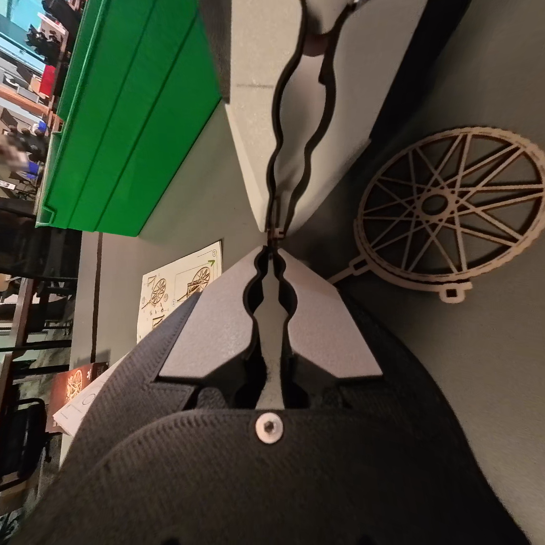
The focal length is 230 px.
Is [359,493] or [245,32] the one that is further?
[245,32]

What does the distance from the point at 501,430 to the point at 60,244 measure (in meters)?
2.313

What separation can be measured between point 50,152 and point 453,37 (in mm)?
464

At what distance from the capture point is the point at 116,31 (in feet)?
0.552

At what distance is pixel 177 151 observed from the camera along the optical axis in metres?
0.260

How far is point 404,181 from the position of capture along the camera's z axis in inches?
4.26

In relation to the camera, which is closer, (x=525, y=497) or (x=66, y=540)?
(x=66, y=540)

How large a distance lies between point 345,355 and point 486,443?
0.064m

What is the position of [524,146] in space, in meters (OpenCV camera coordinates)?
(0.092, -0.046, 0.083)

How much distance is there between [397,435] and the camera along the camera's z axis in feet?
0.161

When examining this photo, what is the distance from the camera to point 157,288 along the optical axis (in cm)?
26.4

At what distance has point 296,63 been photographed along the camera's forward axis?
3.61 inches

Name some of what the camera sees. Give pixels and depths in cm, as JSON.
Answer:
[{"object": "wooden spoked wheel", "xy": [420, 206], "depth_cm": 10.2}, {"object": "brown box", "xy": [76, 383], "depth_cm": 35.1}, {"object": "green plastic bin", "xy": [132, 118], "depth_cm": 21.6}, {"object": "open instruction sheet", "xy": [180, 283], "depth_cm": 23.2}]

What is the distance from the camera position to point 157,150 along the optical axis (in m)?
0.249

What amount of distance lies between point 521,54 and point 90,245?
0.670m

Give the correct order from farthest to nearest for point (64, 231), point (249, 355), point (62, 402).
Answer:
point (64, 231) → point (62, 402) → point (249, 355)

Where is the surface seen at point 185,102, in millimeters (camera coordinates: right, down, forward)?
(-85, -167, 225)

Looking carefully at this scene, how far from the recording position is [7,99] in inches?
179.68
